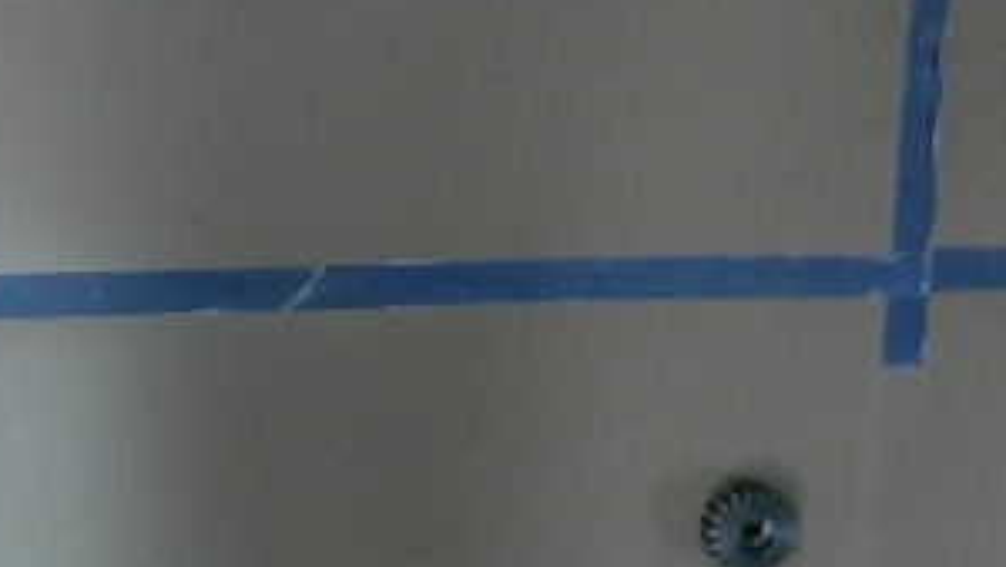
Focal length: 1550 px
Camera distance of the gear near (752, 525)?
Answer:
Depth: 36.8 cm.
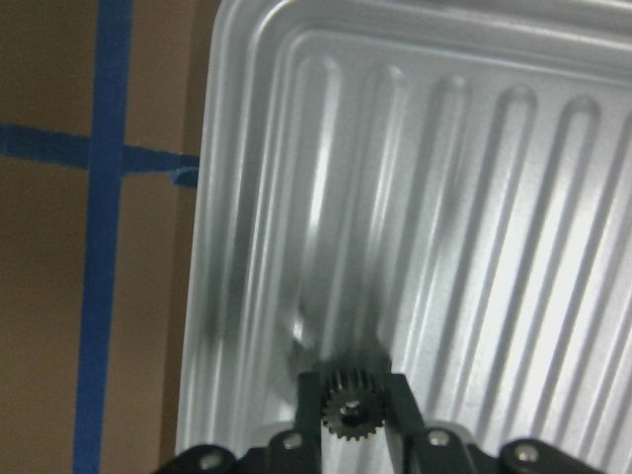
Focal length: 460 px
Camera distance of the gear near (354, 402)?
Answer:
Depth: 14.2 cm.
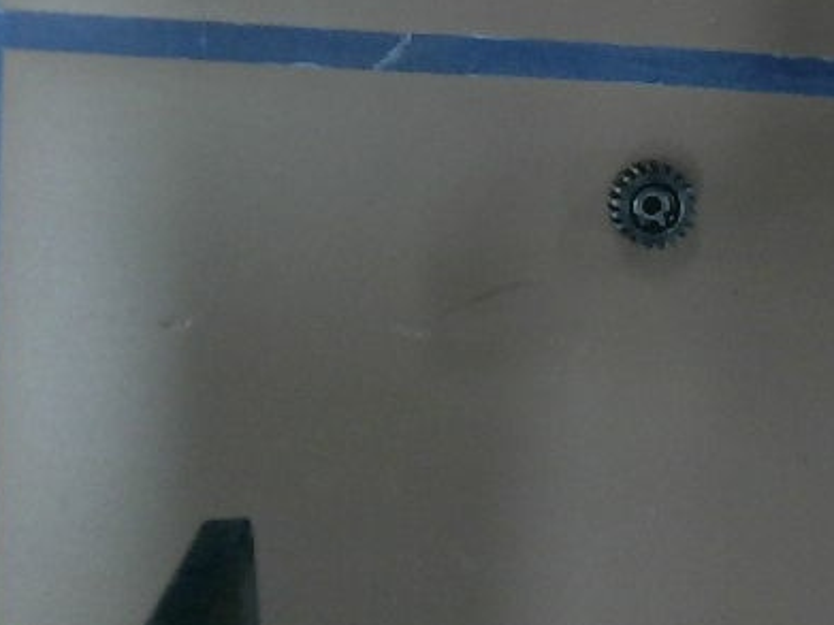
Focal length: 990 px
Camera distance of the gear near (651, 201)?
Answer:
Depth: 25.6 cm.
